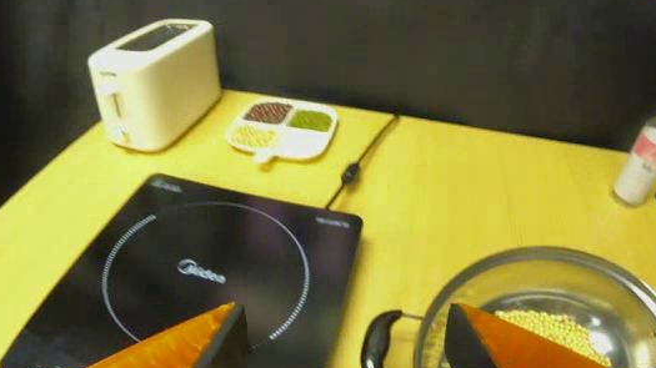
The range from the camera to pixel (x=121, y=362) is 10 cm.
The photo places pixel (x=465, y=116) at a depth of 64 cm.
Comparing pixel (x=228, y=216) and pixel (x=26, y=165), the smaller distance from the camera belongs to pixel (x=228, y=216).
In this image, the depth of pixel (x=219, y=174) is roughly 54 cm.
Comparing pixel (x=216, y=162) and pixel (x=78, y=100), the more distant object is pixel (x=78, y=100).
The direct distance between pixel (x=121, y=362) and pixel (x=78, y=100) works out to 79 cm.
